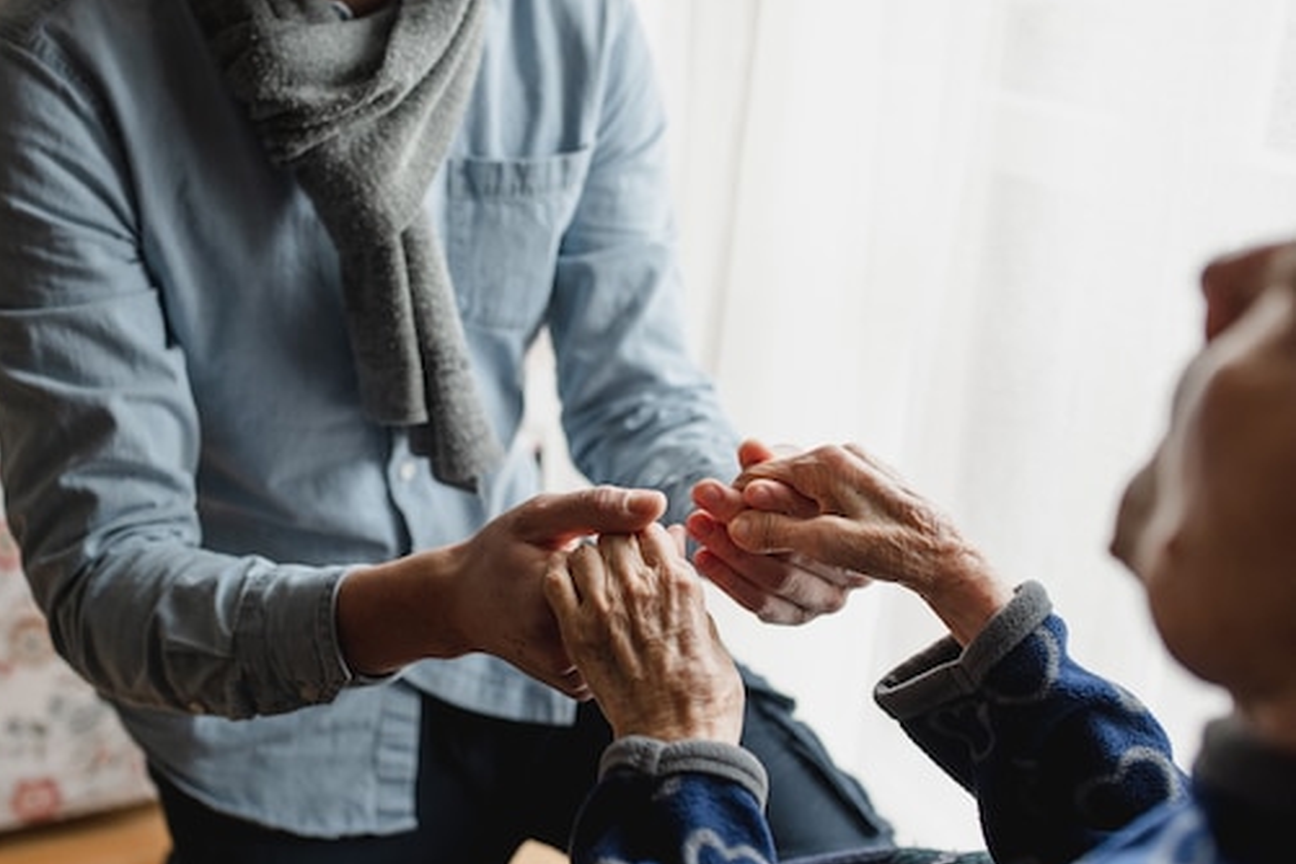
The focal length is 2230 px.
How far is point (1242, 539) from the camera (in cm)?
82.8
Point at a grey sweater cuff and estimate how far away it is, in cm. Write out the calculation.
Location: (958, 663)
Opposite edges: (885, 710), (1048, 601)
Span in the image = sqrt((1048 - 885)**2 + (710 - 601)**2) = 196 px
Physical span ~ 10.0 cm
Distance from the camera = focal length * physical span / span in the image = 2230 * 10.0 / 196 = 113.8 cm
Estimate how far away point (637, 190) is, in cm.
157.0
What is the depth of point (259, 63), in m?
1.347
